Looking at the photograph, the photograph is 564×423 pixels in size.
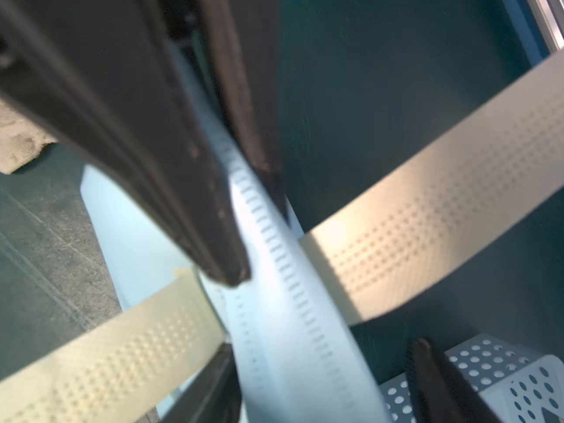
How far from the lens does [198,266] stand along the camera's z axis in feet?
0.26

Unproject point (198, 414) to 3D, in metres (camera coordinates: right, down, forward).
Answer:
(-0.019, 0.044, 0.074)

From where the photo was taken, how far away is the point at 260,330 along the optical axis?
8.2 cm

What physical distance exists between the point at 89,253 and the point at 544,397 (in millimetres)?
459

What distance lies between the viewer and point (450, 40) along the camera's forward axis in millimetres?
334

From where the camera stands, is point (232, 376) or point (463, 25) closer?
point (232, 376)

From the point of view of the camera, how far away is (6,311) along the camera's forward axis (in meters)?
0.29

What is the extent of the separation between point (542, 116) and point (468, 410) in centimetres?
7.3

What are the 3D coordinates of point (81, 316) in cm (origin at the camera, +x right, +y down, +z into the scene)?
(-17.7, 8.8, 29.4)

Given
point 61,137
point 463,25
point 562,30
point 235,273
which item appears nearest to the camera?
point 61,137

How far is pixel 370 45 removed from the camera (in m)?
0.33

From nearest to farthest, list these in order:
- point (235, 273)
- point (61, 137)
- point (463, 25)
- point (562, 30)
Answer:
point (61, 137) → point (235, 273) → point (562, 30) → point (463, 25)

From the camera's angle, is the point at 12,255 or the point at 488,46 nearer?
the point at 12,255

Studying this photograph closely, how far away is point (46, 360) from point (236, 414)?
5.3 centimetres

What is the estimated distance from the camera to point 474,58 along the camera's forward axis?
0.34 meters

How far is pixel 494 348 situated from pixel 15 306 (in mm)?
463

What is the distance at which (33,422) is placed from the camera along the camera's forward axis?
0.278 ft

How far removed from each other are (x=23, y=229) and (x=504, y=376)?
1.499 ft

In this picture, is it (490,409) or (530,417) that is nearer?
(490,409)

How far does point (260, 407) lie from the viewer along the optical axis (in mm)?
84

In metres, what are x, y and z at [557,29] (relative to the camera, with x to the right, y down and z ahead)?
(0.303, -0.187, 0.279)

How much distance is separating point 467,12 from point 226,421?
1.509ft

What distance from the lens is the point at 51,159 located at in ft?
0.97
